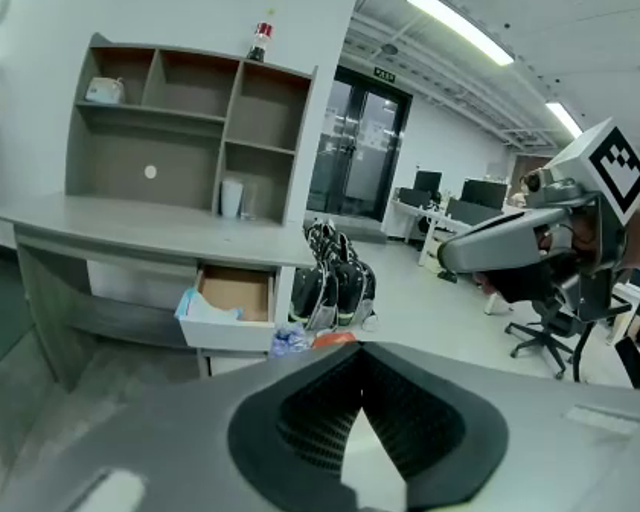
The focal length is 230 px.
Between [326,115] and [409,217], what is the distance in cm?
238.4

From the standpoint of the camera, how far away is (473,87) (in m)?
2.467

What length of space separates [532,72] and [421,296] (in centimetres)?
328.0

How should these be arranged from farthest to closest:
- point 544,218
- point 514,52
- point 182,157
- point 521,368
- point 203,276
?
point 514,52
point 521,368
point 182,157
point 203,276
point 544,218

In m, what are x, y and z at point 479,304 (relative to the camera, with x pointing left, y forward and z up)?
(-1.719, 2.140, -0.571)

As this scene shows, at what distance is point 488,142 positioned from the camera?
150.23 inches

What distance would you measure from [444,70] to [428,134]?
54.08 inches

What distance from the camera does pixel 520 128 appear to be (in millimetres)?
3087

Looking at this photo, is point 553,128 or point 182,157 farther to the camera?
point 553,128

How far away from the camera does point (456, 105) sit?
10.217ft

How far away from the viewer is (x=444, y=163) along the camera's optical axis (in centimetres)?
383.8

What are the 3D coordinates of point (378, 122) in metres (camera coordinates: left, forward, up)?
(-0.962, 3.488, 2.318)

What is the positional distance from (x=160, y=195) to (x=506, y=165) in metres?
6.347

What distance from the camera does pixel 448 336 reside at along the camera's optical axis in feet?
5.140

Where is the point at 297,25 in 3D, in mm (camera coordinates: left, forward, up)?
(132, 672, 915)

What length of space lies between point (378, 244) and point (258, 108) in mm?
3192

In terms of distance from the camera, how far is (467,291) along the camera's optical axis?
7.918 ft

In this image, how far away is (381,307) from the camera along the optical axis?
187.1 cm

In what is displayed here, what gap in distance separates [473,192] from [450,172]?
1.990 meters

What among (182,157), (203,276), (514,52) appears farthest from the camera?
(514,52)

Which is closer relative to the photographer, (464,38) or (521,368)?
(521,368)

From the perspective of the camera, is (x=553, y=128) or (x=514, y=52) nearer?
(x=514, y=52)

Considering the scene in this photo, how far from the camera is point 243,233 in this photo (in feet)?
2.340
